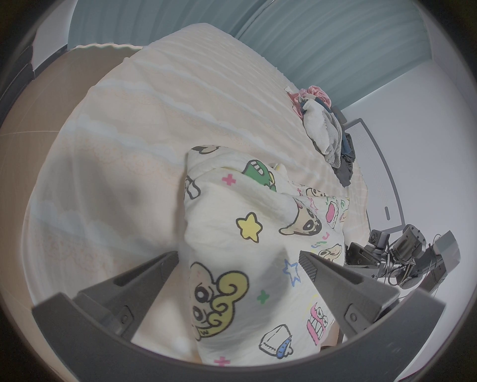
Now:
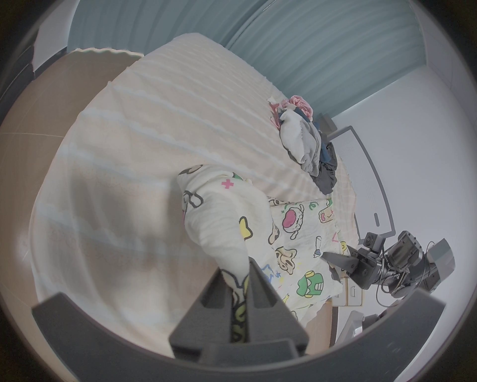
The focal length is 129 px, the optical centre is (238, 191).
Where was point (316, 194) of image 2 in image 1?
[339, 186]
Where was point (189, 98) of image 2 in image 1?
[220, 79]
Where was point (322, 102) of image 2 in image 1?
[331, 93]
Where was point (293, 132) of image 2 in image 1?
[317, 122]
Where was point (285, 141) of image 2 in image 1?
[309, 131]
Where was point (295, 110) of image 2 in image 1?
[316, 99]
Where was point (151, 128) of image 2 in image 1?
[188, 104]
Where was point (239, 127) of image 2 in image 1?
[271, 113]
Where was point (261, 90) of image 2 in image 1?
[278, 80]
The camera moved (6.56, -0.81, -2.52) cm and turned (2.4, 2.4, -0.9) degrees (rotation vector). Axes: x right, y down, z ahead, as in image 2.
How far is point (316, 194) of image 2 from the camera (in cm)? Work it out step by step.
Match in image 1: (339, 186)
Lens distortion: too large to triangulate
Estimated depth ≈ 47.9 cm
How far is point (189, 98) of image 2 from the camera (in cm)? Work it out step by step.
Match in image 1: (220, 79)
Lens distortion: too large to triangulate
Estimated depth ≈ 23.2 cm
